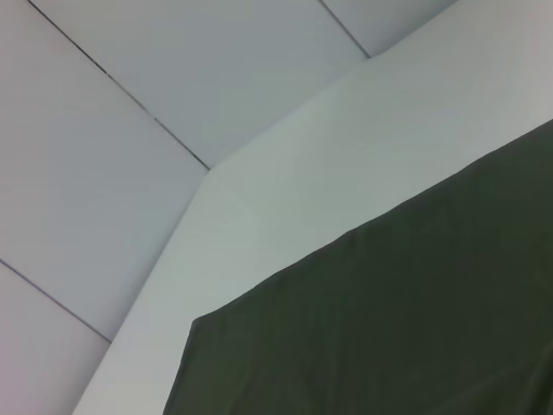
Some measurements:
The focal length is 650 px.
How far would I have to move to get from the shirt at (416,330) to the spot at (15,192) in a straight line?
It's about 0.681 m.

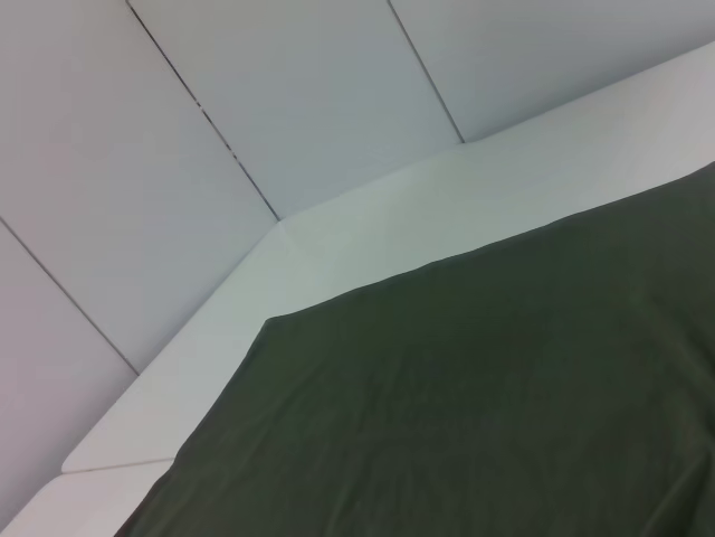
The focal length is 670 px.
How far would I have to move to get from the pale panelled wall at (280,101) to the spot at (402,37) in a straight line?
It's about 0.230 m.

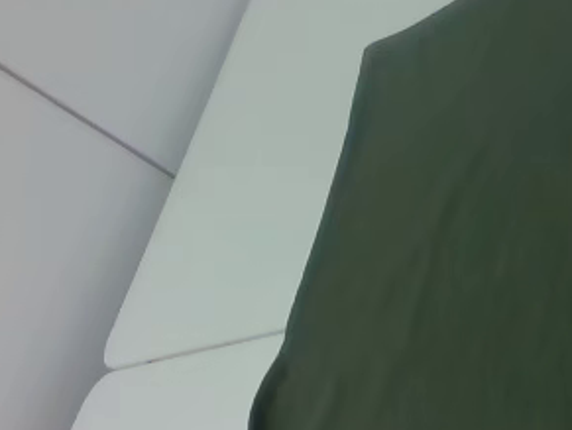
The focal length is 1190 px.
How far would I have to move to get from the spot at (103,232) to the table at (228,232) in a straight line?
It's about 0.161 m.

